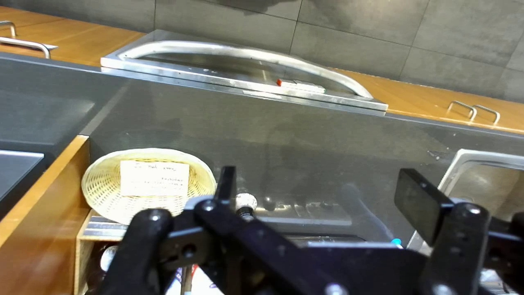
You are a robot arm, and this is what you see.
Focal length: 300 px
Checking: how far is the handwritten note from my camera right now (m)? 0.58
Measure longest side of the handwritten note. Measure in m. 0.12
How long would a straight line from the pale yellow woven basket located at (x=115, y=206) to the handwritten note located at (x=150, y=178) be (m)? 0.08
